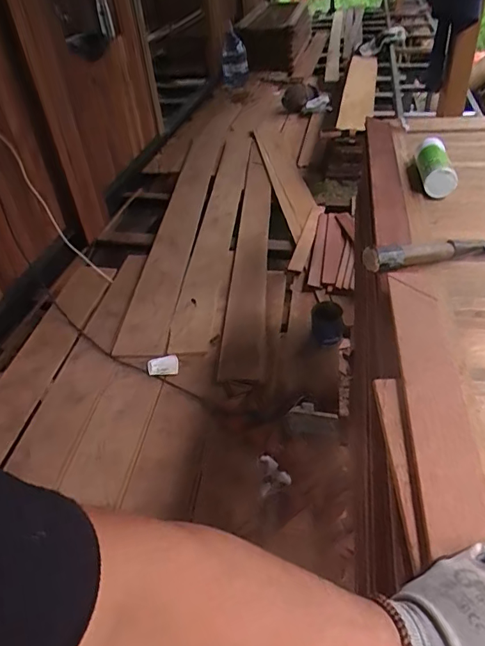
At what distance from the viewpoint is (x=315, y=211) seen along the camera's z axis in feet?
7.31

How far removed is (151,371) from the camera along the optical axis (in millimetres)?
1559

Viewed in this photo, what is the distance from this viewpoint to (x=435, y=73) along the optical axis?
1560 millimetres

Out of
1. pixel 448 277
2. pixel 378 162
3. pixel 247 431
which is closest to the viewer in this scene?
pixel 448 277

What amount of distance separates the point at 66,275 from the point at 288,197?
1.14 meters

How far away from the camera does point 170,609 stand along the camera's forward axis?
24.2 centimetres

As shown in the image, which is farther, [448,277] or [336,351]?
[336,351]

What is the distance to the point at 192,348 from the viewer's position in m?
1.64

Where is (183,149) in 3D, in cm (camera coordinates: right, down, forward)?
(-35.6, -104.2, 276.5)

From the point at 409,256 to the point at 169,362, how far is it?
1005mm

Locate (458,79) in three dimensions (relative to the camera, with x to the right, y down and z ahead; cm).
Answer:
(69.9, -78.8, 148.7)

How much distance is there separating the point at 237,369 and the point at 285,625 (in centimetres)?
126.5

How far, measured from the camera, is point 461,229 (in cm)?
87.2

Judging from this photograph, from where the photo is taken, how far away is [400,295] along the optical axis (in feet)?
2.18

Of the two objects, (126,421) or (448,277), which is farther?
(126,421)

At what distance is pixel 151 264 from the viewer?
2076 millimetres

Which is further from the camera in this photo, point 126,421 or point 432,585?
point 126,421

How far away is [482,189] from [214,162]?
202.5cm

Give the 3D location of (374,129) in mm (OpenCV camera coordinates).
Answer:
(351, -514, 1218)

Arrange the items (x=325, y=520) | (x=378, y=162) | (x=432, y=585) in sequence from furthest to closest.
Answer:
(x=325, y=520)
(x=378, y=162)
(x=432, y=585)

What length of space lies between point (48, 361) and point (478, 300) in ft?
4.32

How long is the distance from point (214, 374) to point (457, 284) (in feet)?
3.10

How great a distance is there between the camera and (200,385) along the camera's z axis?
1526mm
